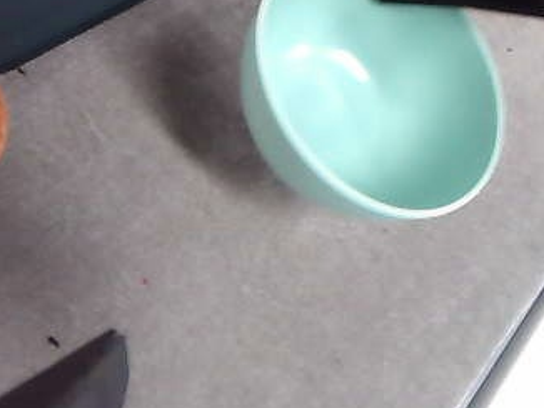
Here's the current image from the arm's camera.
distance from fingertips to the teal bowl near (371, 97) (inches): 10.5
